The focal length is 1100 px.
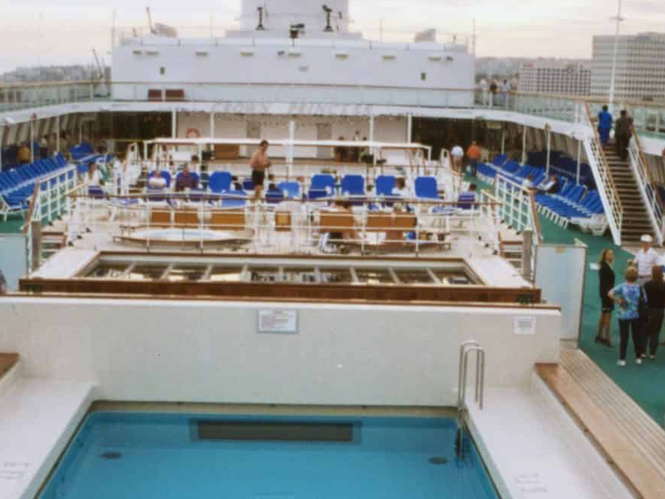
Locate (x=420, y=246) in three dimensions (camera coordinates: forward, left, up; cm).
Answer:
(1535, -121, 3)

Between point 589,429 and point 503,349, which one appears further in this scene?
point 503,349

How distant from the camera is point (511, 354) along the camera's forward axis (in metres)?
11.6

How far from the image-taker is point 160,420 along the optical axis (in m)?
11.7

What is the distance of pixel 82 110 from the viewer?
3466cm

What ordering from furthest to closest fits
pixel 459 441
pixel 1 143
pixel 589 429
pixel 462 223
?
pixel 1 143 → pixel 462 223 → pixel 459 441 → pixel 589 429

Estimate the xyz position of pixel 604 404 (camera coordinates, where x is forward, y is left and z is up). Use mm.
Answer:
(11237, -2778, -1588)

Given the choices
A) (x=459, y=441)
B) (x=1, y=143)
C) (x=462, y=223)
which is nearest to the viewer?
(x=459, y=441)

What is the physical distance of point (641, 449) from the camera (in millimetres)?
9805

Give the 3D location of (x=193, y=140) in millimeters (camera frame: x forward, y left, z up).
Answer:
(19548, 2465, 1910)

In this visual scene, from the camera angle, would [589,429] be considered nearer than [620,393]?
Yes

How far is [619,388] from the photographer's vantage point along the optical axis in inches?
470

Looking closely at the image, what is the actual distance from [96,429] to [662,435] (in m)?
5.72

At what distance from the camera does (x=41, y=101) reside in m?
31.8

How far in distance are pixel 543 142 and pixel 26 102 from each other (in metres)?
16.9

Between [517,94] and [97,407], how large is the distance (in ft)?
78.7

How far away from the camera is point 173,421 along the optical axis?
11.7 m

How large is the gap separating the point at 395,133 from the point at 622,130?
1222cm

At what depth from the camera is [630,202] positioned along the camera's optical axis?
22.7 metres

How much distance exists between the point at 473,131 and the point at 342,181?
21.3 metres

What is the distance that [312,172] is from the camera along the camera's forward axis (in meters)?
21.8

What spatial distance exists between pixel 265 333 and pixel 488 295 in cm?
251

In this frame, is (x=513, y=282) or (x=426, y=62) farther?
(x=426, y=62)
